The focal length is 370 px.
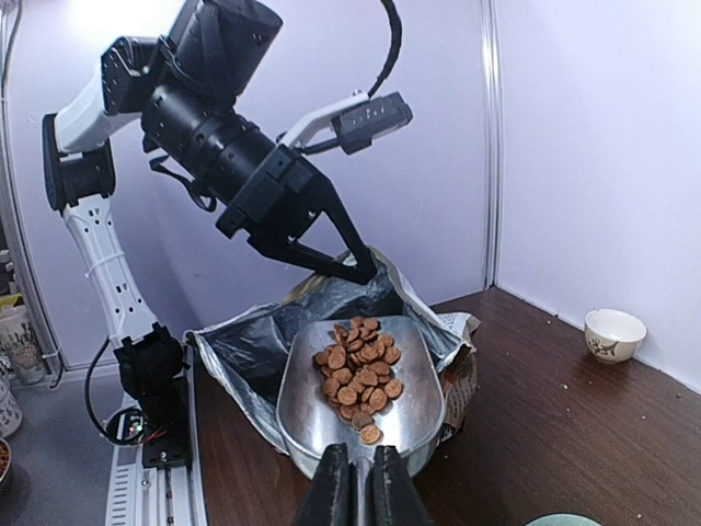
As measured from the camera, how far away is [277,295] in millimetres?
720

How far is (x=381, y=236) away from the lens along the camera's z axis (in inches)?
30.69

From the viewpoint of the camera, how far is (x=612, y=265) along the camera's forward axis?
23.25 inches

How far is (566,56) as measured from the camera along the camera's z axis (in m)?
0.581

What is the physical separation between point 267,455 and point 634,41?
0.866 meters

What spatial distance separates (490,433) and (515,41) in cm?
78.7

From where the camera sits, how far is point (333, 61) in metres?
0.631

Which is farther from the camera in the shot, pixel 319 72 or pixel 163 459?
pixel 319 72

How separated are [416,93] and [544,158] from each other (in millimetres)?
305

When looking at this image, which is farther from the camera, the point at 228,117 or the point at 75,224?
the point at 75,224

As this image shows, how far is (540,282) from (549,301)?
49 mm

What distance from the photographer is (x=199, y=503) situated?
1.110ft

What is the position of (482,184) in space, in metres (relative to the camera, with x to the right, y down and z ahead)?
(0.305, -0.183, 0.852)

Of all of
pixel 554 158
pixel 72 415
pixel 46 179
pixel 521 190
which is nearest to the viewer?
pixel 46 179

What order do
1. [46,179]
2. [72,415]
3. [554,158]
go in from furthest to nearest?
[554,158] > [72,415] > [46,179]

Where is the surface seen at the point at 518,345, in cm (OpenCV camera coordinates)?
(29.6, 15.5, 62.3)

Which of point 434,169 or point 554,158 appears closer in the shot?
point 554,158

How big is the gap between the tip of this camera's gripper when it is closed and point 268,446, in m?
0.408

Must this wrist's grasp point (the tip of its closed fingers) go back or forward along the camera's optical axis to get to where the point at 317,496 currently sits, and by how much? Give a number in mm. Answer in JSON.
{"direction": "back", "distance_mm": 26}

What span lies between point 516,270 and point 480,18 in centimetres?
61.8

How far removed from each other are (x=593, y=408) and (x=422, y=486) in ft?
0.933

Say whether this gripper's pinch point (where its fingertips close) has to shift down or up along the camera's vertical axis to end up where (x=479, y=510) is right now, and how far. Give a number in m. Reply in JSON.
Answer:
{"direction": "down", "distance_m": 0.213}

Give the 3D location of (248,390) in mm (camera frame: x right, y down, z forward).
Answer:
(-74, 89, 236)

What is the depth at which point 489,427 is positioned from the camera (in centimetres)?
44.3

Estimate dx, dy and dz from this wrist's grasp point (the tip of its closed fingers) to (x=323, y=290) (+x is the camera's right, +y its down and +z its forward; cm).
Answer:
(-2.6, -3.2, 18.8)

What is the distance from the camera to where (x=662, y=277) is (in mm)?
492

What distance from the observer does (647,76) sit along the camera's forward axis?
44.0 cm
